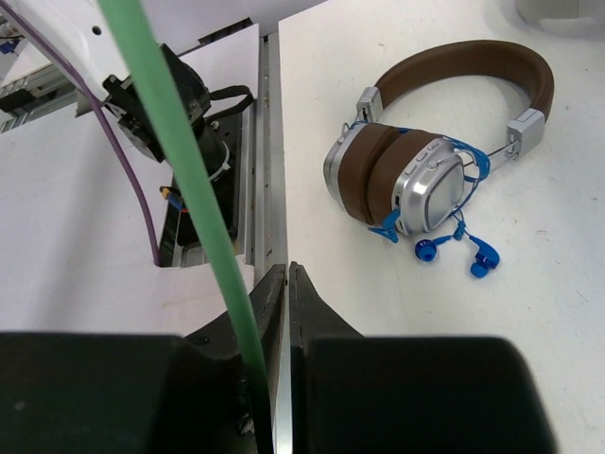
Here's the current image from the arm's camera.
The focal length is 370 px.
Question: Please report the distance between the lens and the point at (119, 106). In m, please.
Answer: Roughly 0.312 m.

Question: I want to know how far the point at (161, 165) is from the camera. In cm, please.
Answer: I'd estimate 49.9 cm.

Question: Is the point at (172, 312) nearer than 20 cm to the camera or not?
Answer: no

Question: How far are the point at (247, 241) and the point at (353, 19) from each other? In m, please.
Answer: About 0.350 m apart.

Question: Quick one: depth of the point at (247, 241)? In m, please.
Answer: That's 0.383 m.

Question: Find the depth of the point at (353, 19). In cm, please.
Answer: It's about 50.5 cm away.

